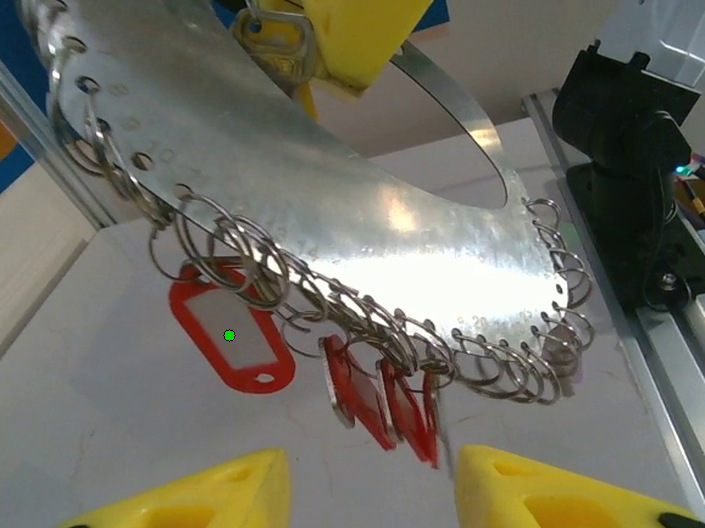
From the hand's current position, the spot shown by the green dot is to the left.
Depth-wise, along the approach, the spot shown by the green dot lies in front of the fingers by three centimetres.
